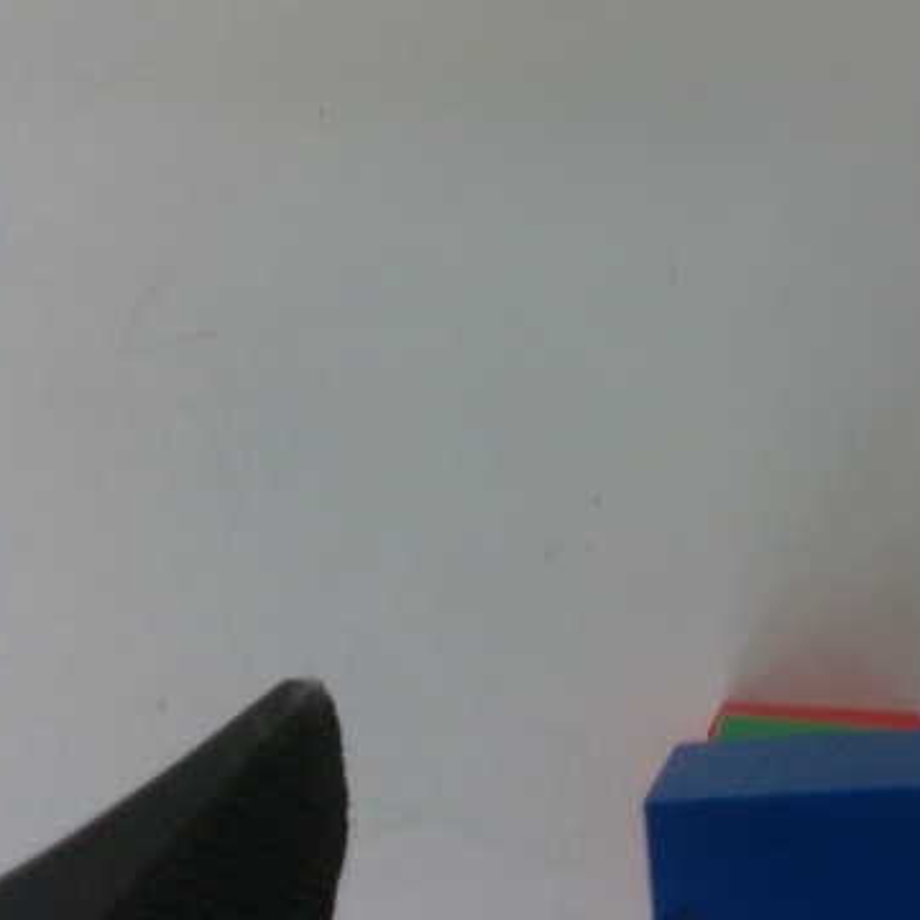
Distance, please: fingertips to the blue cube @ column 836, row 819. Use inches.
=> 2.1 inches
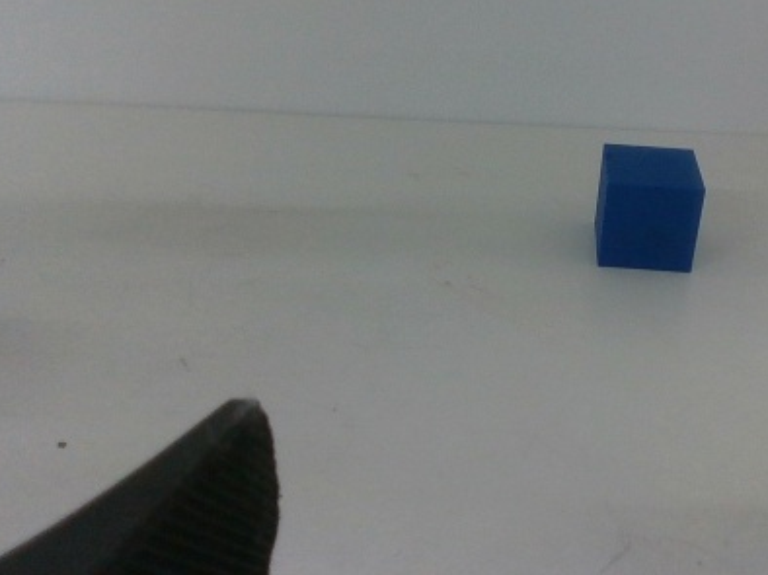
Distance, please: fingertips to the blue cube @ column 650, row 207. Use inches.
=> 13.5 inches
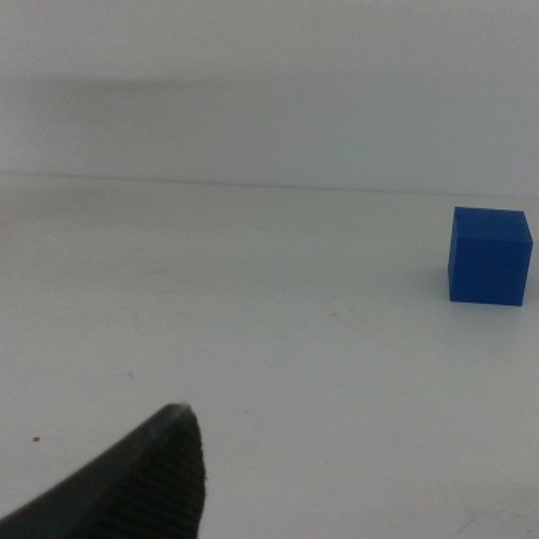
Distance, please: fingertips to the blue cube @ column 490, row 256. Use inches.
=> 13.5 inches
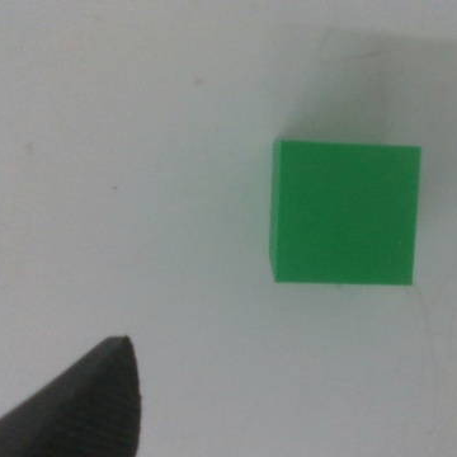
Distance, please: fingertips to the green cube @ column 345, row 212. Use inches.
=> 3.6 inches
